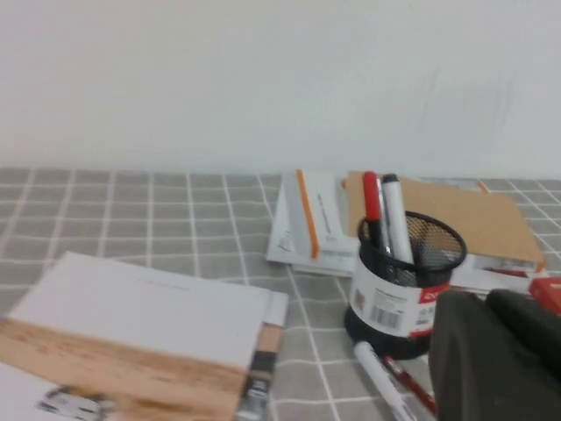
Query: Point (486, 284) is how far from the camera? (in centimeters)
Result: 56.8
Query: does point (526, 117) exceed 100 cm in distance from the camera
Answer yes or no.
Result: no
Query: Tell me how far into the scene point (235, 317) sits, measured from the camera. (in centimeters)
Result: 49.1
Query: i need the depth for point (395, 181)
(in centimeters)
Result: 46.5
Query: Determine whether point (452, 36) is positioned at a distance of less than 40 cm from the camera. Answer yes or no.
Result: no
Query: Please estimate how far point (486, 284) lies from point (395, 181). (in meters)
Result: 0.188
